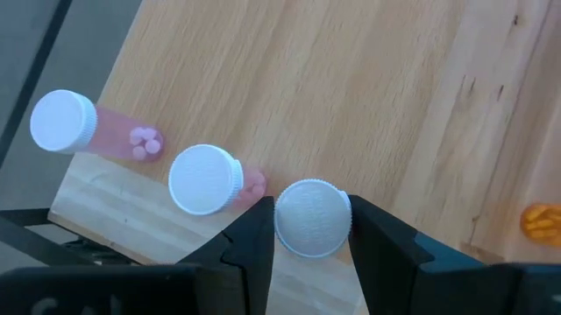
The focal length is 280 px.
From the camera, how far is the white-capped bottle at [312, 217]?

9.6 cm

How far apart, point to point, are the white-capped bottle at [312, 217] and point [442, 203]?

24.3 cm

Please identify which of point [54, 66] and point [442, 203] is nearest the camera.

point [442, 203]

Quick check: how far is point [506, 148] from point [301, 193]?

28.6 cm

